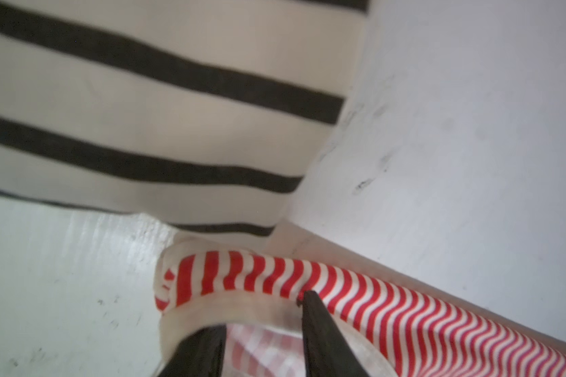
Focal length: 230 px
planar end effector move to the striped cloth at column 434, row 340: right by 101 mm, down by 55 mm
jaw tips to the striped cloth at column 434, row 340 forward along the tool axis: 17 mm
